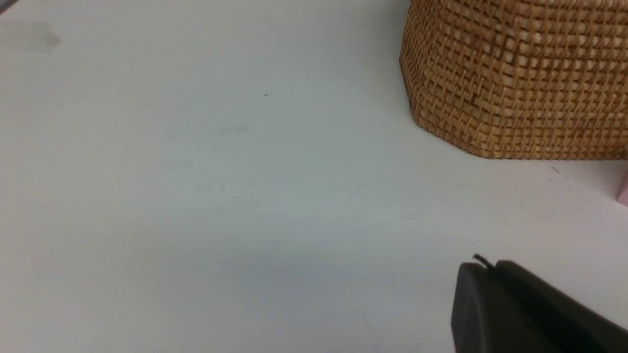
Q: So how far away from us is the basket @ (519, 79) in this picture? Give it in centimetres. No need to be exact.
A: 28
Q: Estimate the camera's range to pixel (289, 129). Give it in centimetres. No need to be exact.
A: 33
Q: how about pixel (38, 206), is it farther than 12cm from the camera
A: Yes.
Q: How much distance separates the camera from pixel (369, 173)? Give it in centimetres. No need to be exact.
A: 30
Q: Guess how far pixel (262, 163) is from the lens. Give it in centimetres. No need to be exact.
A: 30
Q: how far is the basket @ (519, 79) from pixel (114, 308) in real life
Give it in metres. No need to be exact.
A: 0.27
